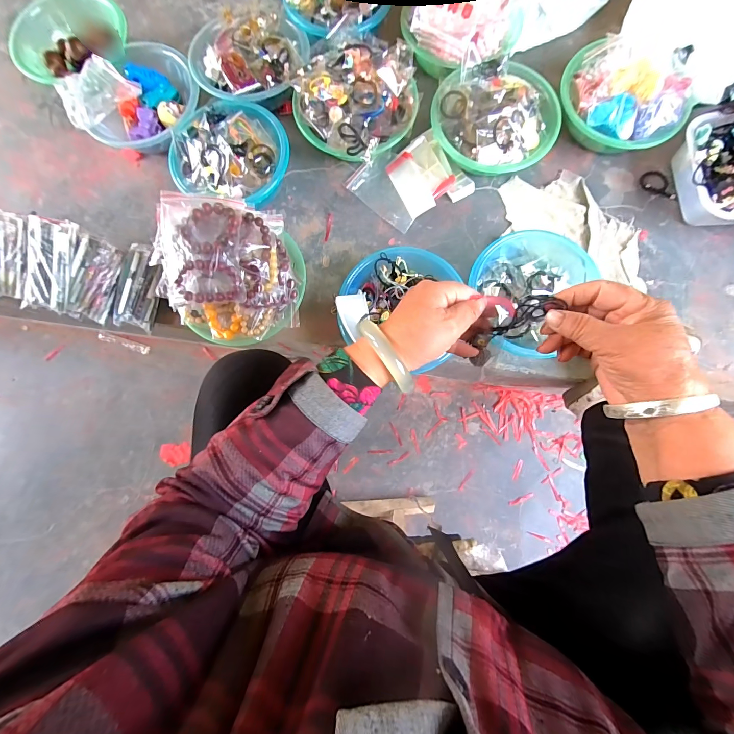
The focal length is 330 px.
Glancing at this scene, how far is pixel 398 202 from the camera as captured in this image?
66.7 centimetres

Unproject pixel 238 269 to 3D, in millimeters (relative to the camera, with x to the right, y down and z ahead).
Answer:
(-193, -145, 492)

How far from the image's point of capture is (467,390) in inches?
31.67

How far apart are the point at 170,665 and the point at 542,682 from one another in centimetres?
20.9

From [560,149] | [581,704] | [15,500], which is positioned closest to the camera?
[581,704]

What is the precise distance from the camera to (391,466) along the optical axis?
78.6 centimetres

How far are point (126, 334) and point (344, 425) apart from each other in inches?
32.56

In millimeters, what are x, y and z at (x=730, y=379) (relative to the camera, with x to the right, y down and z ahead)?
(654, 23, 592)

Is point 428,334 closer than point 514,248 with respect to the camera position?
Yes

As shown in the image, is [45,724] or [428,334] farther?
[428,334]

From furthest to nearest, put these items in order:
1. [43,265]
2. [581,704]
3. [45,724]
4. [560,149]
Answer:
1. [560,149]
2. [43,265]
3. [581,704]
4. [45,724]

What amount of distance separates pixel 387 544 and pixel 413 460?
0.434 metres

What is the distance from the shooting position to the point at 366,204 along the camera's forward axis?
0.678 m

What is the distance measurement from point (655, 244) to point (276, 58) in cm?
83.7

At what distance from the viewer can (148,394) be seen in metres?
0.824

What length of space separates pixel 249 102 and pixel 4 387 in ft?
2.982

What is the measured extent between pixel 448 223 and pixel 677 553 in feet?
2.035

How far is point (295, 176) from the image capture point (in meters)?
0.694

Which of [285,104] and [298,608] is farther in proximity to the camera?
[285,104]

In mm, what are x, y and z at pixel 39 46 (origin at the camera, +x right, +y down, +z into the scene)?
(-697, -682, 699)

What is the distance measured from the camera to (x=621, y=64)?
0.616 m

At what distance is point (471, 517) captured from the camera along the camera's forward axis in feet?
2.495

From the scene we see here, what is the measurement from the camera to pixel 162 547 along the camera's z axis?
8.15 inches
